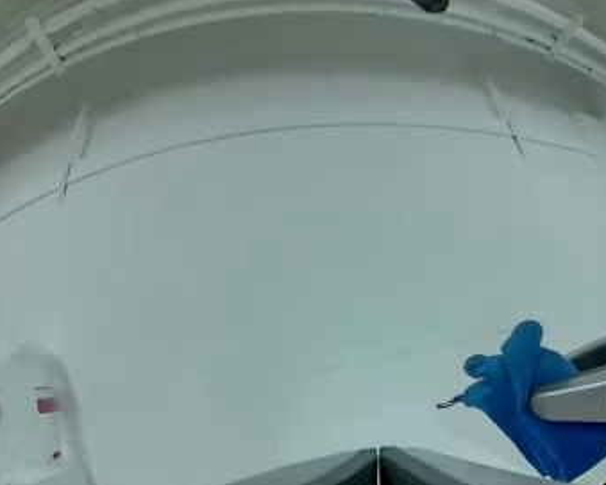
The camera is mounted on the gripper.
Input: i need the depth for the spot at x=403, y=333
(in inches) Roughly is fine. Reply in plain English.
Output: Estimated at 35 in.
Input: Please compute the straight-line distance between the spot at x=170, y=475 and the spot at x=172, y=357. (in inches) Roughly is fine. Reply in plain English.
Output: Roughly 17 in in a straight line.
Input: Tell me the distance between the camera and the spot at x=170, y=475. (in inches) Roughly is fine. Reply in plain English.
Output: 29 in, roughly.
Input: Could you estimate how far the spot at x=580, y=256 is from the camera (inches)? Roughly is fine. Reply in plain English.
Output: 38 in from the camera.
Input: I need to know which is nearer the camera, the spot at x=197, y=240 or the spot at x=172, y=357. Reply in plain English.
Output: The closer one is the spot at x=172, y=357.
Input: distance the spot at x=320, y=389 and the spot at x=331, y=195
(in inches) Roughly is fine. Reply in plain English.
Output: 30 in
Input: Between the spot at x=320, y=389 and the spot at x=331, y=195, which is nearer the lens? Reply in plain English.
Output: The spot at x=320, y=389, it seems.
